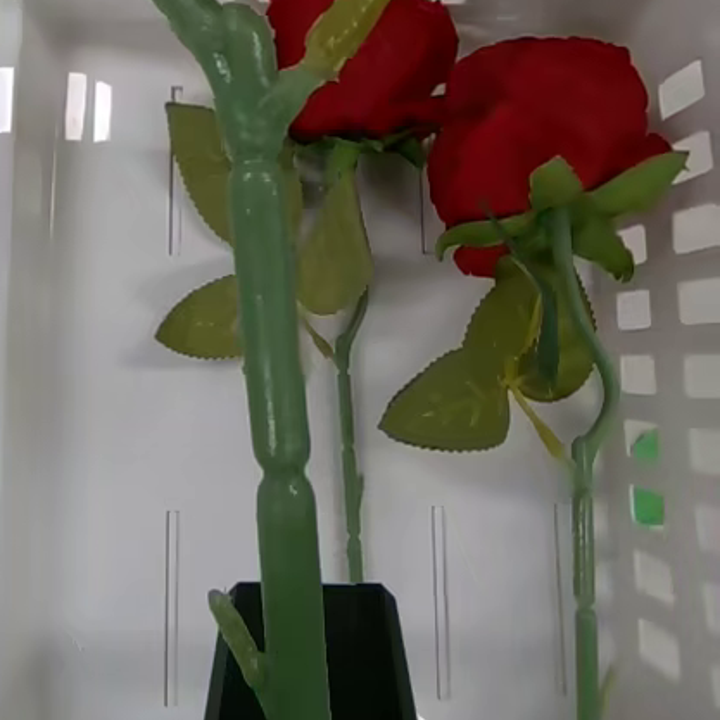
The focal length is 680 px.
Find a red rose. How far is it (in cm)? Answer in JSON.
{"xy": [499, 116], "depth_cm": 21.5}
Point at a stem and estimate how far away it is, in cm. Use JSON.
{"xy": [589, 707], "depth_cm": 25.9}
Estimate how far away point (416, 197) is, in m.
0.29
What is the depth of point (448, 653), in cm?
26.4
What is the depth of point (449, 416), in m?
0.22
